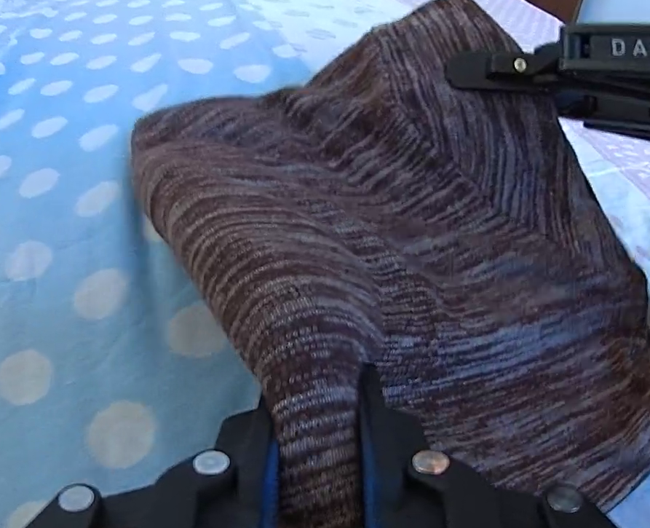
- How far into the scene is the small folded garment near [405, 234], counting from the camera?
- That's 7.7 in.
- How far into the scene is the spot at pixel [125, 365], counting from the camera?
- That's 6.7 in.
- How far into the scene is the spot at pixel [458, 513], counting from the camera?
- That's 2.5 in.
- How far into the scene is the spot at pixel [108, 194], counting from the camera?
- That's 9.4 in.
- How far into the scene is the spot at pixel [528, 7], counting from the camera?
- That's 26.1 in.
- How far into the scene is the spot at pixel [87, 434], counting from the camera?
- That's 5.8 in.
